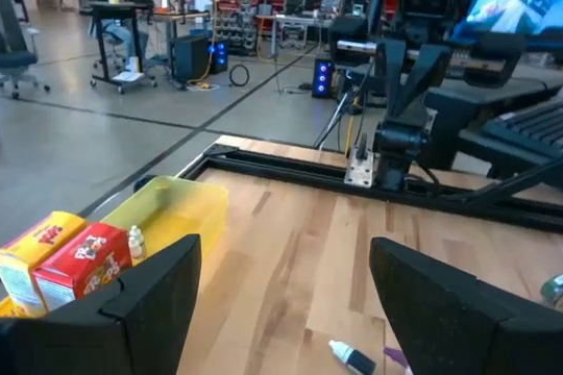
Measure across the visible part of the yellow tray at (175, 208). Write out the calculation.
Actual span: about 14.9 cm
Edges: (116, 208), (222, 228)
Span in the image = sqrt((222 - 116)^2 + (228 - 208)^2) = 108 px
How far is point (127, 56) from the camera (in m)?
4.29
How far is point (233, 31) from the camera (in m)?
5.52
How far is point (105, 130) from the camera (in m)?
3.06
